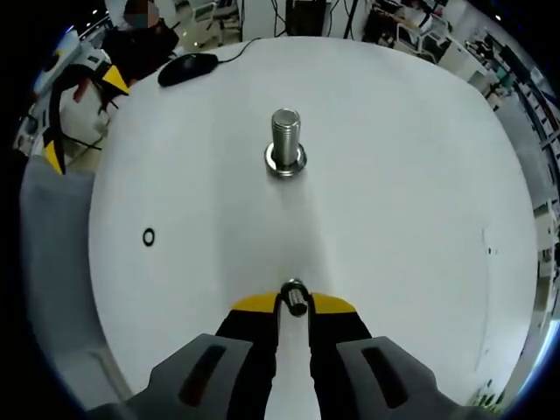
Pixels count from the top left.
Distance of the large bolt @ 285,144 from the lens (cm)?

12 centimetres, roughly.

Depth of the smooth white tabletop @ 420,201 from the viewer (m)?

That's 0.17 metres.

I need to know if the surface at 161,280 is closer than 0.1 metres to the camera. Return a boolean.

false

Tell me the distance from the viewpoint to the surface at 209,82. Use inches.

It's roughly 8 inches from the lens.

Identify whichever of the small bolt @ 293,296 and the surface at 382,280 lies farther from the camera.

The surface at 382,280, it's more distant.

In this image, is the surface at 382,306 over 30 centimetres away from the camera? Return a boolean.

false

